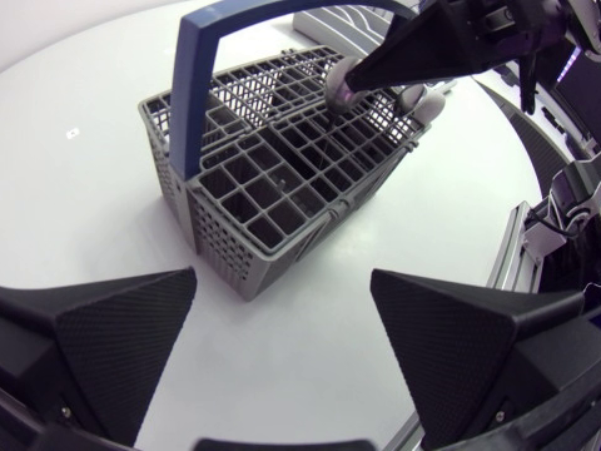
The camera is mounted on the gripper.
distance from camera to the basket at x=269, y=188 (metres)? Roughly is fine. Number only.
0.17
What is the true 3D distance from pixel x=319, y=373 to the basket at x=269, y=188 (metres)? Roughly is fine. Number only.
0.17
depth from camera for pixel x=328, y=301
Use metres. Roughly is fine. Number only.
0.26
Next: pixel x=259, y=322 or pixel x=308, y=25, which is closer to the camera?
pixel x=259, y=322
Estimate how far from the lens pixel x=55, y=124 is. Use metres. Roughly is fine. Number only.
0.27
